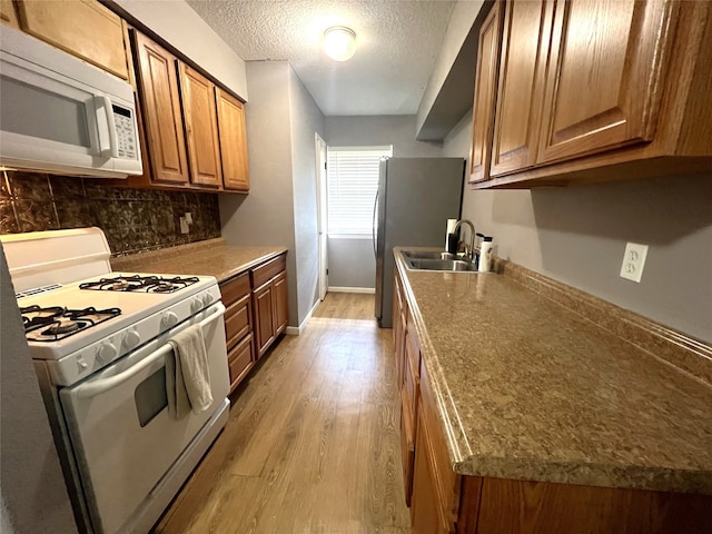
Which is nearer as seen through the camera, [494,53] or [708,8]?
[708,8]

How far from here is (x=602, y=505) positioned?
0.49m

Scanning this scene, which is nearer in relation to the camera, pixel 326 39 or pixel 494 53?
pixel 494 53

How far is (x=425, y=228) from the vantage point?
9.72 ft

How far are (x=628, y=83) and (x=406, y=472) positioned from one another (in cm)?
143

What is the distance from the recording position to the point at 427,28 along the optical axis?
2.04 meters

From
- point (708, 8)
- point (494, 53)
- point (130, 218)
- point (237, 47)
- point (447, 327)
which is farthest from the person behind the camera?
point (237, 47)

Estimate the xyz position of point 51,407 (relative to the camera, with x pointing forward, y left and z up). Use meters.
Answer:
(0.86, 0.91, -0.42)

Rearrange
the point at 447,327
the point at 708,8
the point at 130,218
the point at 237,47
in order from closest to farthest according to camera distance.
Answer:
the point at 708,8
the point at 447,327
the point at 130,218
the point at 237,47

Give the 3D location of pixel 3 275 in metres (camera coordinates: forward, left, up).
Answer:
(0.67, 0.82, -0.02)

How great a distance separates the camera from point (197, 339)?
1339mm

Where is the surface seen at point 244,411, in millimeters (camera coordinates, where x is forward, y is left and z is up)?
(1929, 749, -966)

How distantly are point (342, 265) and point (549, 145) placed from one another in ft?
12.3

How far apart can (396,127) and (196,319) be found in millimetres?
3635

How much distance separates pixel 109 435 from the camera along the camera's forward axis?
0.98m

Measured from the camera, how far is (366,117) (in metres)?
3.99

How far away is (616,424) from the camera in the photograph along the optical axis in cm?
53

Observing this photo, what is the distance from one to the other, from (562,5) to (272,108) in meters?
2.40

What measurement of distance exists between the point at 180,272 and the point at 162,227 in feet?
2.04

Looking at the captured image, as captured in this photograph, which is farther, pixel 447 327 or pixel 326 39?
pixel 326 39

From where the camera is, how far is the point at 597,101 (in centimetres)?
63

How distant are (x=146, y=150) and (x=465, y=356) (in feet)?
6.44

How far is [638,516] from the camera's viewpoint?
49cm
